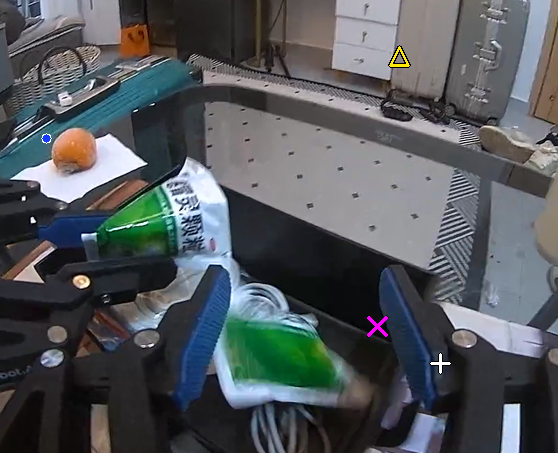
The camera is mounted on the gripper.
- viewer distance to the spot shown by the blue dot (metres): 0.432
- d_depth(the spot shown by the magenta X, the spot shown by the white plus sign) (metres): 0.128
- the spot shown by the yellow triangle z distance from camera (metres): 1.532
